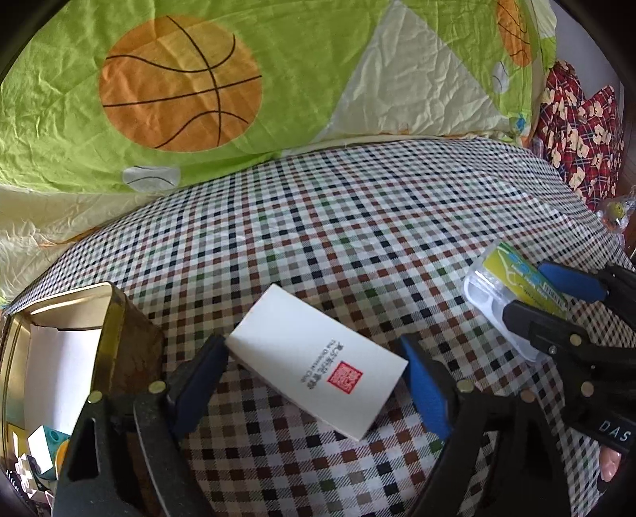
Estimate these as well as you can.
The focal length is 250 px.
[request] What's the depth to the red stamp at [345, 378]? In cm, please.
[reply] roughly 9.0 centimeters
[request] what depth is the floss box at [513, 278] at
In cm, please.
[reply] roughly 10.4 centimeters
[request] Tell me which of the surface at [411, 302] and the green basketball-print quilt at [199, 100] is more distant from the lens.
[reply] the green basketball-print quilt at [199, 100]
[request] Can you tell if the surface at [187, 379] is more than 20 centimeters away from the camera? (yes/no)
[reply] no
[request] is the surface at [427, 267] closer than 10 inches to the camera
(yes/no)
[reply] yes
